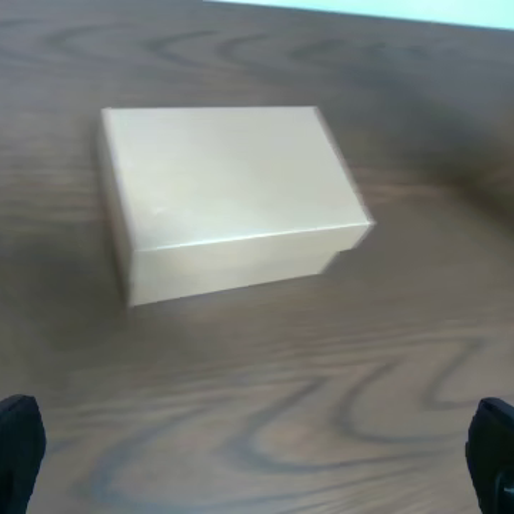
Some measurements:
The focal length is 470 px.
Query: The box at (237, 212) right of the gripper? True or false?
Result: false
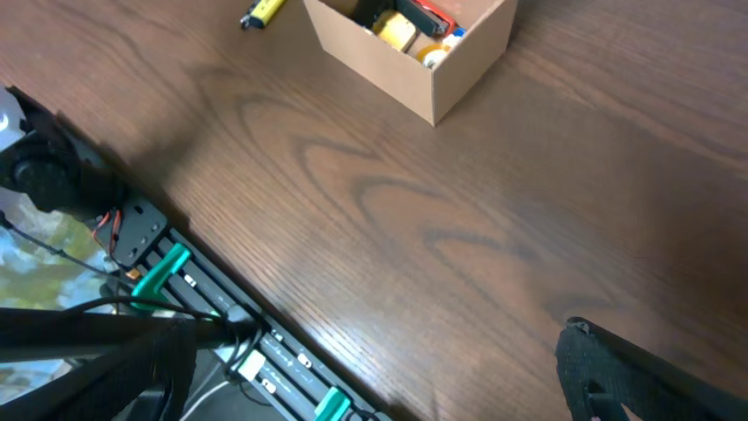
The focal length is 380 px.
Query: The box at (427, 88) right of the gripper? True or false?
Result: true
